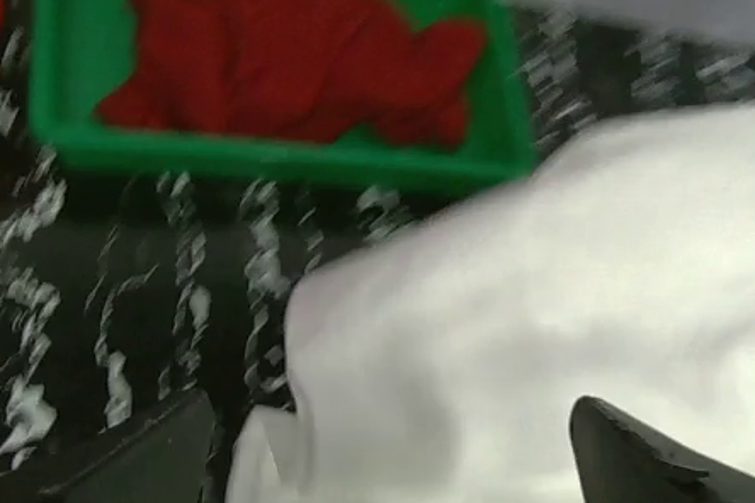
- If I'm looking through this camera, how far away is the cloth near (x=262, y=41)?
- Approximately 495 mm
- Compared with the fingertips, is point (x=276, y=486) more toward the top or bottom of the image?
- Bottom
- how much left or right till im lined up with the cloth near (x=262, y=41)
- Left by 103 mm
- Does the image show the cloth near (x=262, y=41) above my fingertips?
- Yes
